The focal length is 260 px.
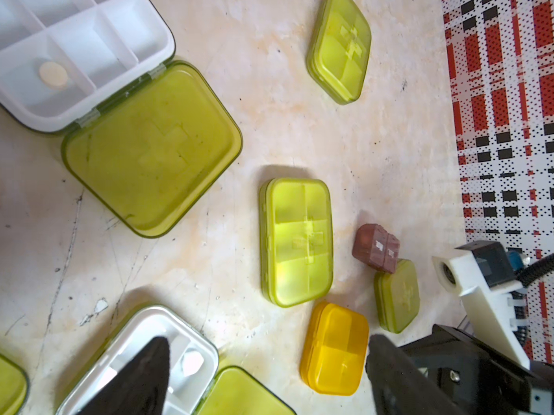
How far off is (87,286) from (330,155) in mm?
230

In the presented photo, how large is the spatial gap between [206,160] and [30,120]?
3.73 inches

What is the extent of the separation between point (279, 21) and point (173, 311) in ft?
0.789

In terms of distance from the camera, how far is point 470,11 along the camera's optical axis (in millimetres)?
543

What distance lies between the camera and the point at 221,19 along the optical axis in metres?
0.199

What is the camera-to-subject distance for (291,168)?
0.242 m

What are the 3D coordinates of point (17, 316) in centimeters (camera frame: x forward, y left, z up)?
(12.3, 12.5, -4.9)

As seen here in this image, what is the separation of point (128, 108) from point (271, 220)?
0.118 metres

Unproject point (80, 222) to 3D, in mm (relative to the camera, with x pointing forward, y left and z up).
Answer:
(140, 107, -7)

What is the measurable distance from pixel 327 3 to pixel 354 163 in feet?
0.508

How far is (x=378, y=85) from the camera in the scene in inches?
13.65

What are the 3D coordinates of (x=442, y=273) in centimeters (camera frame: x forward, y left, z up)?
(25.0, -15.0, -5.6)

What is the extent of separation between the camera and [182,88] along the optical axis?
0.570 ft

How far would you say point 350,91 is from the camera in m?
0.272

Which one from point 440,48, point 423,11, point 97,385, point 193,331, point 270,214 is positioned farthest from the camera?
point 440,48

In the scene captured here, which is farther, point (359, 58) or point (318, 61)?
point (359, 58)

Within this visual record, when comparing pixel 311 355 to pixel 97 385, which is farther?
pixel 311 355

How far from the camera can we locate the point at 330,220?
244mm

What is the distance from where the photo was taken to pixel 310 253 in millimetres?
224

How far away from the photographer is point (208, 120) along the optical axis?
18.7cm

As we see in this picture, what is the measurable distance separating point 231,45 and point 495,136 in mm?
589

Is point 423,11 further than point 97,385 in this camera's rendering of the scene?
Yes

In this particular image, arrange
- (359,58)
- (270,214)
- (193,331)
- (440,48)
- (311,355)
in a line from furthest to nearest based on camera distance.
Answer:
(440,48) > (359,58) > (311,355) > (270,214) > (193,331)
